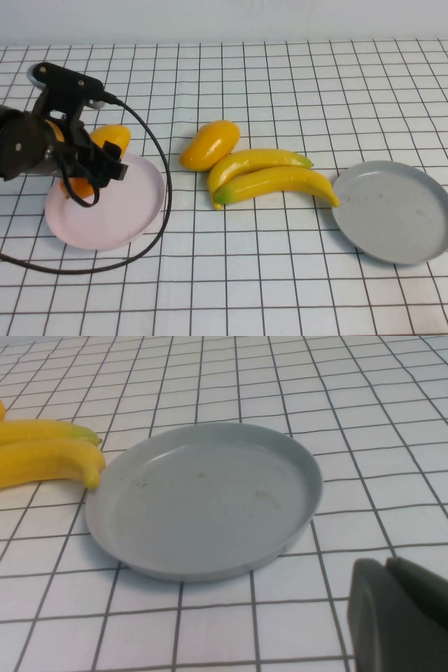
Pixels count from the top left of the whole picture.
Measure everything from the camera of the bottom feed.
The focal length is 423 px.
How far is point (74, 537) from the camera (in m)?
0.347
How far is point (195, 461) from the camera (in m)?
0.402
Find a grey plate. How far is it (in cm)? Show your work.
Location: (204, 500)
Edge pixels: (85, 515), (322, 489)
Span in pixels = √((322 − 85)² + (515 − 489)²) = 238 px
Physical span ≈ 18.7 cm
Distance = focal length × physical span ÷ span in pixels = 423 × 18.7 ÷ 238 = 33.2 cm
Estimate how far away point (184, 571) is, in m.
0.301
